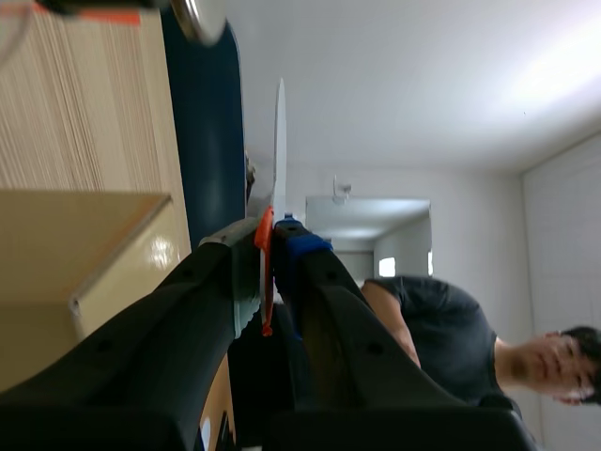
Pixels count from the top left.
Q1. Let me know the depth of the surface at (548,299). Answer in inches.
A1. About 96.7 in.

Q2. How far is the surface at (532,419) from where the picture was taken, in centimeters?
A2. About 251.2 cm.

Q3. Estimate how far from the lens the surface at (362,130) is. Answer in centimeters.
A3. About 218.7 cm.

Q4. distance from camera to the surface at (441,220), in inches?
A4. About 107.7 in.

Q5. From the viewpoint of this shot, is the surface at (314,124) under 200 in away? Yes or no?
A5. Yes.

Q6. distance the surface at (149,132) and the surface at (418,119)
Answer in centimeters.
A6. About 188.1 cm.

